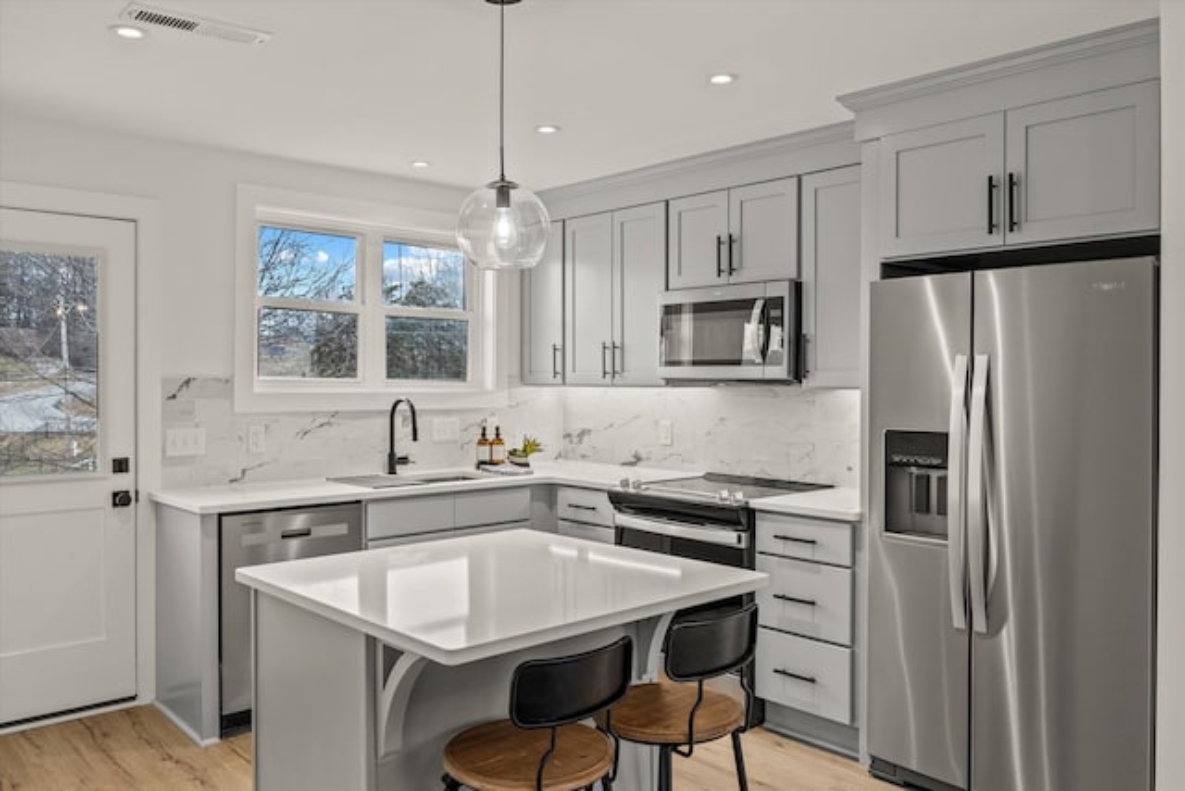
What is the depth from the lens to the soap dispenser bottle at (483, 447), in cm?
502.0
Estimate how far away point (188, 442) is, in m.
4.07
